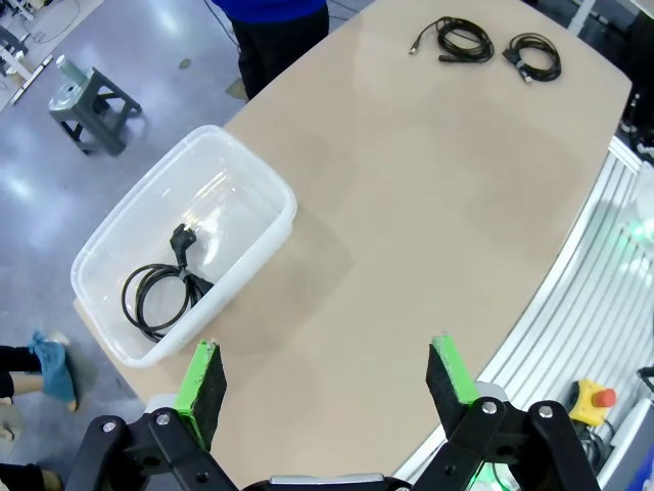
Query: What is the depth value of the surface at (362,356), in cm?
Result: 52.2 cm
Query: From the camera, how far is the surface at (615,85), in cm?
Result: 61.2 cm
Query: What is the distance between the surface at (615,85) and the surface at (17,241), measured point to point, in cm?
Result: 278.7 cm
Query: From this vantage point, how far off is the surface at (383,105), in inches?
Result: 24.7 in
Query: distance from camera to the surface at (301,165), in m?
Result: 0.609 m
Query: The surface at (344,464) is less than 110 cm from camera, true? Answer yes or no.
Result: yes
